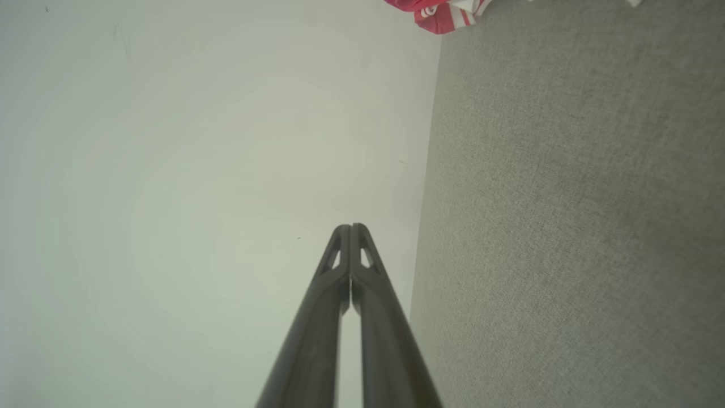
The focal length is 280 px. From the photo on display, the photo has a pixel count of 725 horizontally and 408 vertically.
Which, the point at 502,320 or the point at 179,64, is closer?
the point at 502,320

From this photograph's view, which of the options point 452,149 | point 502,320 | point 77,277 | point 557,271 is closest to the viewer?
point 557,271

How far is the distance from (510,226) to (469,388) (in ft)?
0.625

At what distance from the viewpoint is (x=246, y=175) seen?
1.756 feet

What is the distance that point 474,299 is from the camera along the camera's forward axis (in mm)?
281

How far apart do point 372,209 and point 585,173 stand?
449 millimetres

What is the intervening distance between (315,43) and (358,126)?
0.502 ft

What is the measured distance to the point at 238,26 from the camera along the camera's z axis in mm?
445

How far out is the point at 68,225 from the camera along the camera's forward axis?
20.70 inches

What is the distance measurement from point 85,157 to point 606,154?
720 millimetres

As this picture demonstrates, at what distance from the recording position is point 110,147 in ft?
1.585

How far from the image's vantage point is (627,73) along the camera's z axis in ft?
0.396

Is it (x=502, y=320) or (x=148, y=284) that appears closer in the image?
(x=502, y=320)

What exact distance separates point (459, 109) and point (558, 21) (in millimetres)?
157

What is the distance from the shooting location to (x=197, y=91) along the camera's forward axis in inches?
18.62

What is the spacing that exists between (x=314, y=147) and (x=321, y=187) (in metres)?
0.079

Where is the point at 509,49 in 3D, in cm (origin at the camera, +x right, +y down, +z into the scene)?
(11.6, -13.9, 21.3)

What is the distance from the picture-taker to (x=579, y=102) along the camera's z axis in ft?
0.488

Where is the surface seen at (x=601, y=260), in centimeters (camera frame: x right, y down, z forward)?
(12.4, 1.8, 14.0)

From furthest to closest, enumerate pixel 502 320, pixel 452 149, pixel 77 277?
pixel 77 277
pixel 452 149
pixel 502 320

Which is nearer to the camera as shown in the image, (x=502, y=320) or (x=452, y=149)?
(x=502, y=320)

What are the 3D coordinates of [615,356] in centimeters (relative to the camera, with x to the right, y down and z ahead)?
(12.8, 6.5, 13.3)

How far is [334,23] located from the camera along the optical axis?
18.10 inches
